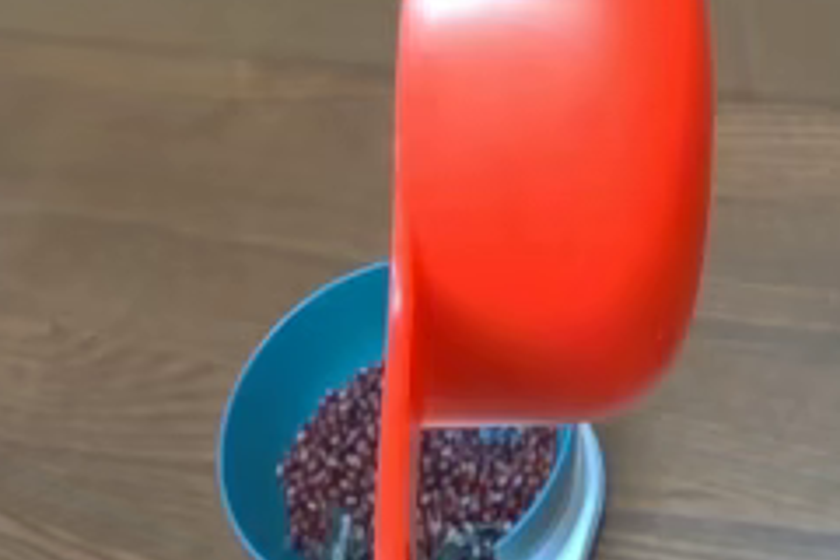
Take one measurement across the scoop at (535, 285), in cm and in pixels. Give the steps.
Physical span ≈ 2.5 cm
Endpoints: (393, 279), (694, 293)
Apparent span = sqrt((694 - 393)^2 + (293 - 279)^2) = 301 px
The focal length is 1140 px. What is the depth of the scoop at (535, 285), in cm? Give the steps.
Distance = focal length * physical span / apparent span = 1140 * 2.5 / 301 = 9.5 cm
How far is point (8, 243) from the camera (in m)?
0.824
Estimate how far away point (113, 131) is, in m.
0.876
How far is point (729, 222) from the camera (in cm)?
64.8
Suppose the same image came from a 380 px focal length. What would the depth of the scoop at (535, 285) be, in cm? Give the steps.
Distance = focal length * physical span / apparent span = 380 * 2.5 / 301 = 3.2 cm
